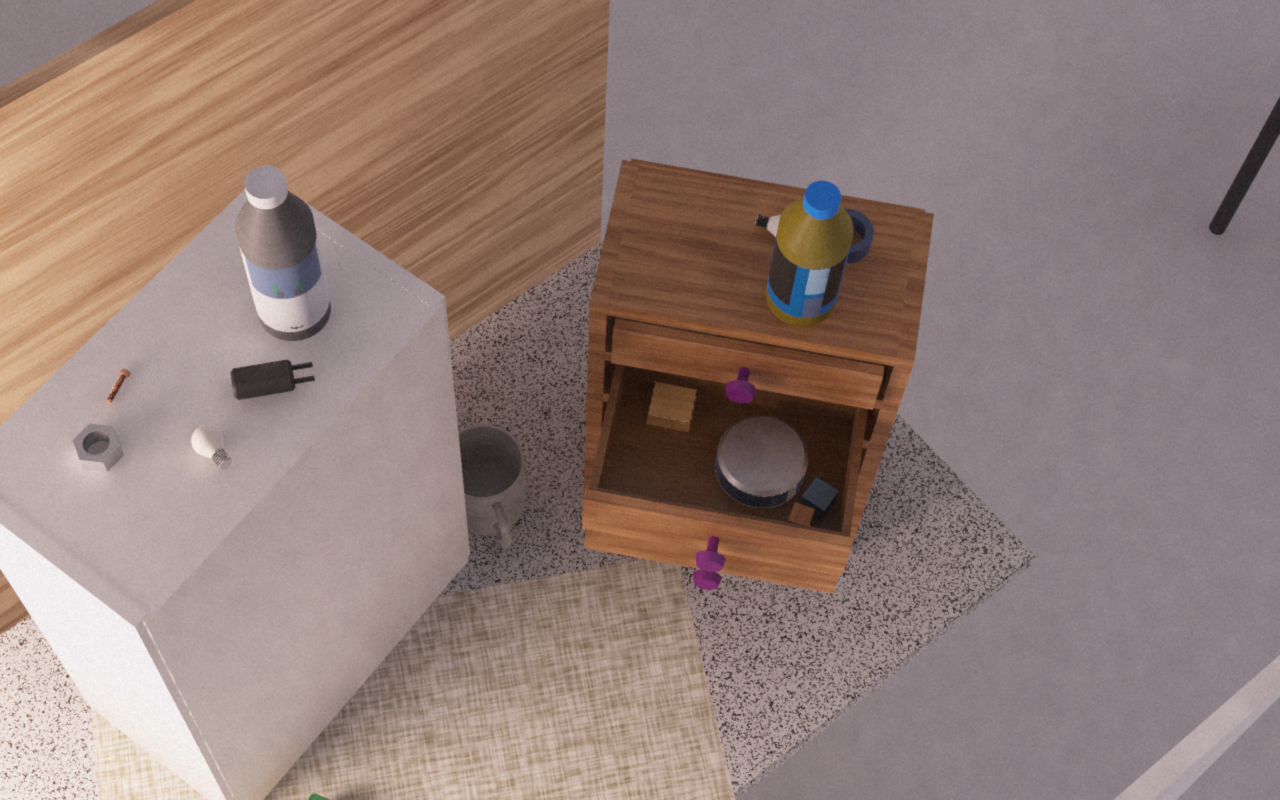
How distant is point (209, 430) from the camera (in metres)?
1.483

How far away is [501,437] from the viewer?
6.655ft

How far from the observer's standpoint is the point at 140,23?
169.4 cm

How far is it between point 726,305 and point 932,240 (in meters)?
1.576

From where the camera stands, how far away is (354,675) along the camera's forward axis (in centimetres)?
193.1

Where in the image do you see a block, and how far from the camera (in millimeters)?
[801,514], 1766 millimeters

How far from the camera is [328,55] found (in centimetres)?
189.9

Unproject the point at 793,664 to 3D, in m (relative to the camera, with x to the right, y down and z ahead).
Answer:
(0.161, 0.277, 1.999)

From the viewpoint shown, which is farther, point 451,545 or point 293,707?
point 451,545

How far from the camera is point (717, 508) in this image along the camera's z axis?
70.39 inches

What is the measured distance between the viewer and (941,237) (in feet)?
10.558

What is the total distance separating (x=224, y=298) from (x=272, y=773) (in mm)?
554

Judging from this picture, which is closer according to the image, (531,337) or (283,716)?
(283,716)

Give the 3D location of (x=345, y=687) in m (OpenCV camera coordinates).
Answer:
(-0.297, 0.290, 1.928)

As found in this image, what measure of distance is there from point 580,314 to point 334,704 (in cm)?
53.8

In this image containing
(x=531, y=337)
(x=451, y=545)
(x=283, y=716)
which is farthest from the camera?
(x=531, y=337)

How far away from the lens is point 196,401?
152.1 centimetres

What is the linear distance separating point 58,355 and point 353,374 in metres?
0.569
